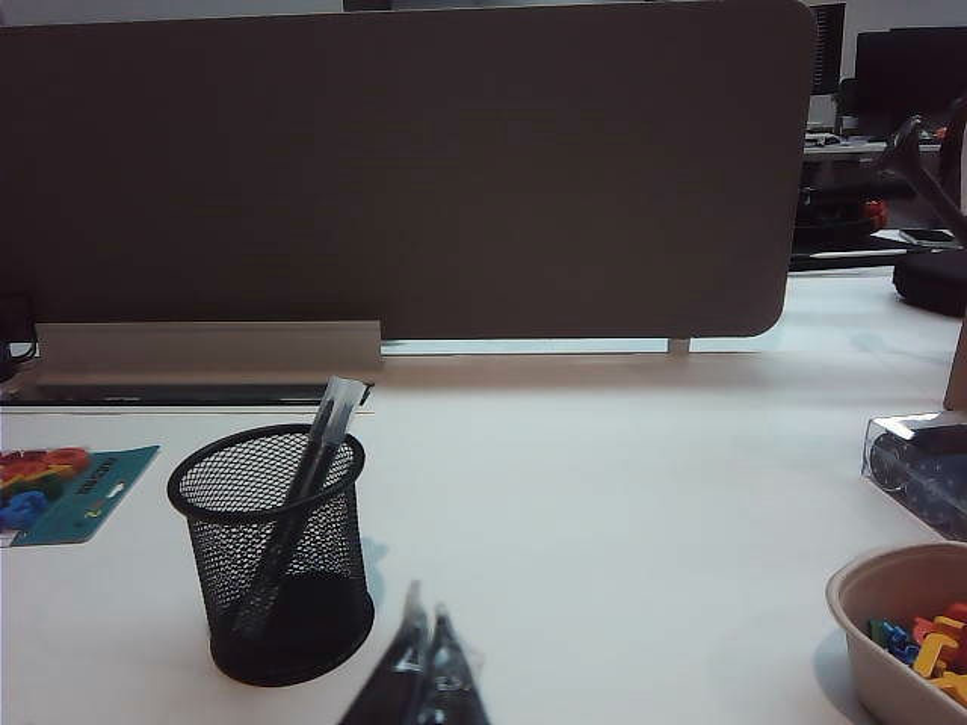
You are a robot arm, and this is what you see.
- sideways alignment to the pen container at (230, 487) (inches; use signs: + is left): +5.3
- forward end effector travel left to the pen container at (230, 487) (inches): 8.4
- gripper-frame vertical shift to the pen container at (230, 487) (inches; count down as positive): +6.6
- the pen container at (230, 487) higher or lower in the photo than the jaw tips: higher
